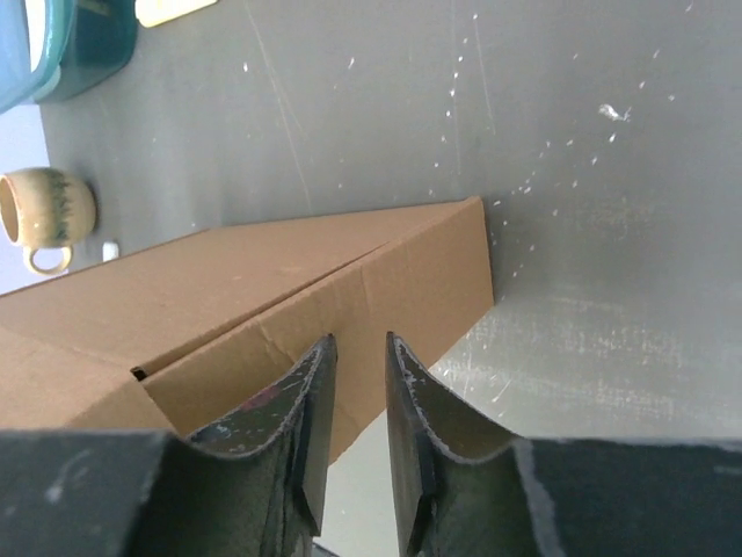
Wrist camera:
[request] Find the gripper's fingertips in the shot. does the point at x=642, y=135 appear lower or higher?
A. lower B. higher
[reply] B
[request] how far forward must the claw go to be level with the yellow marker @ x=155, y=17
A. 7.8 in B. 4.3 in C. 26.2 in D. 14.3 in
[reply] D
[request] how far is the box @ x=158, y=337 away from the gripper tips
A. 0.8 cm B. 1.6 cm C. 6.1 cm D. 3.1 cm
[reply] C
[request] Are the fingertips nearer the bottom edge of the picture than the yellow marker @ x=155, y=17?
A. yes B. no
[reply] A
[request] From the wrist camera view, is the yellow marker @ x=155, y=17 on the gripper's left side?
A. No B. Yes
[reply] B
